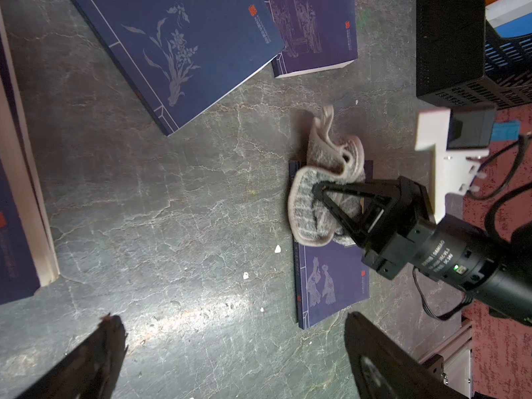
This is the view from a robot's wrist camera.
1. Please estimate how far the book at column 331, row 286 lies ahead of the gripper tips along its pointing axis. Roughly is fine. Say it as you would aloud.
six inches
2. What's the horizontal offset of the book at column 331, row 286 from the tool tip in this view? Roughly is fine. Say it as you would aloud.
right: five inches
